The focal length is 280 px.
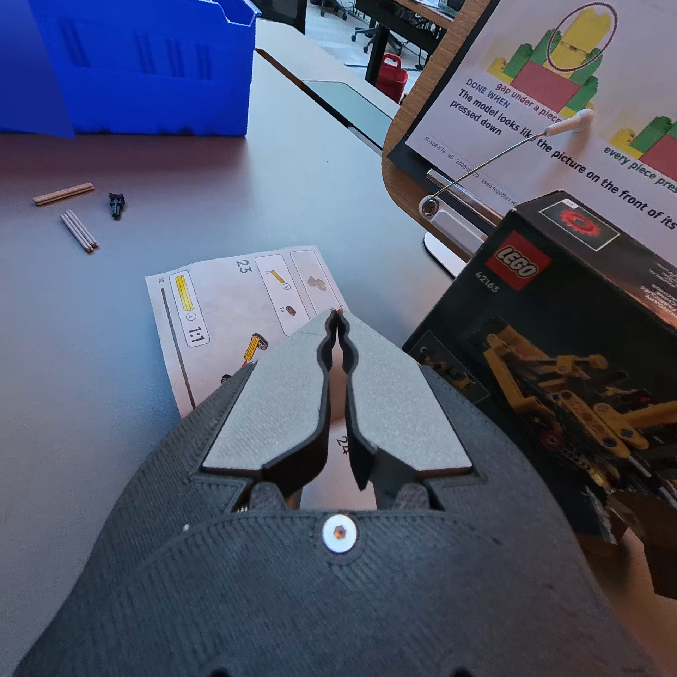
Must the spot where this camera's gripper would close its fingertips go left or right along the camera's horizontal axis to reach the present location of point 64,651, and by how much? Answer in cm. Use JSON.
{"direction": "left", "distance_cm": 3.8}

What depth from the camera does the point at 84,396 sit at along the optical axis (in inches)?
5.91

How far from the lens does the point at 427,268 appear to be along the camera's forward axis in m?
0.28

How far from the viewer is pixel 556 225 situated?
0.12m

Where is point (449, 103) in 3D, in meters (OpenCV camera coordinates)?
(0.076, -0.162, 0.196)

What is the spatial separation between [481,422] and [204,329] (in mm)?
134

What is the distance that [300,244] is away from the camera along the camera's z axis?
0.833ft

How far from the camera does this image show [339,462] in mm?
160

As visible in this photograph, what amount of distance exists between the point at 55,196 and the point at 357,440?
0.29 metres

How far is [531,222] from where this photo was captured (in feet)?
0.37

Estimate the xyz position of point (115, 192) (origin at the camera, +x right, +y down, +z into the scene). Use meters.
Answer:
(-0.182, -0.120, 0.233)

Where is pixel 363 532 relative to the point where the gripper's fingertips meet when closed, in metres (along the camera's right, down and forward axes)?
(0.005, 0.048, -0.103)

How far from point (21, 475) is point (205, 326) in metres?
0.10

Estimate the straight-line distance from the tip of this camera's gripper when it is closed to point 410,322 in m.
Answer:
0.10

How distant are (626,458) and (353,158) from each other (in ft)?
1.27

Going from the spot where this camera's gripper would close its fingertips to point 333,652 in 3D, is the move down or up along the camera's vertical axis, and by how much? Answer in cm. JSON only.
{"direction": "down", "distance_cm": 5.6}

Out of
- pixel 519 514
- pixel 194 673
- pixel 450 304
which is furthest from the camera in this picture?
pixel 450 304

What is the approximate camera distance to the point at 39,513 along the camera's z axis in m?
0.12

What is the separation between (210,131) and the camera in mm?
306

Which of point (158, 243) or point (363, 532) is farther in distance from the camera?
point (158, 243)

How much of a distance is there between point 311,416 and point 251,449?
17 mm

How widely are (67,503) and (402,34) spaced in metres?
2.26

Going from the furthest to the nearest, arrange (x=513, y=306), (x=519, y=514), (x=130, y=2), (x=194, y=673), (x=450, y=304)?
1. (x=130, y=2)
2. (x=450, y=304)
3. (x=513, y=306)
4. (x=519, y=514)
5. (x=194, y=673)

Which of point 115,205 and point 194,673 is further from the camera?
point 115,205

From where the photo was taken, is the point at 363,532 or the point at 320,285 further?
the point at 320,285

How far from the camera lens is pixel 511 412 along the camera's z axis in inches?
6.31

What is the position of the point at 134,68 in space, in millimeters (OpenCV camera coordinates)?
(-172, -227, 239)
